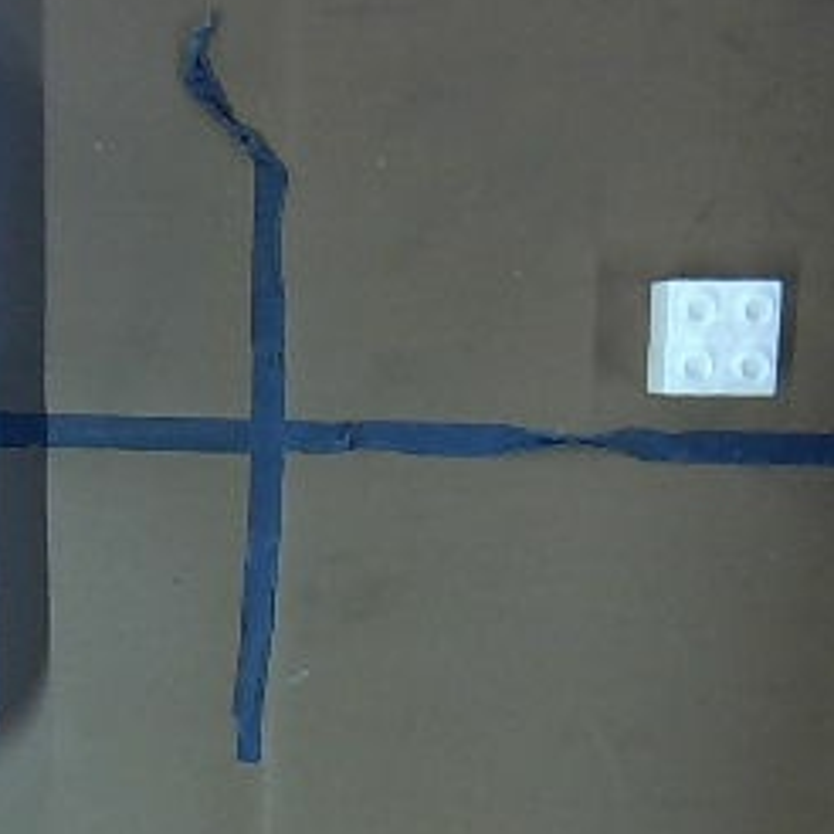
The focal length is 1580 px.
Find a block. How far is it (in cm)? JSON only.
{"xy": [717, 327], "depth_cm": 44.1}
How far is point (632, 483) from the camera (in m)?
0.471
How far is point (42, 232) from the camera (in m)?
0.458
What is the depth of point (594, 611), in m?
0.480
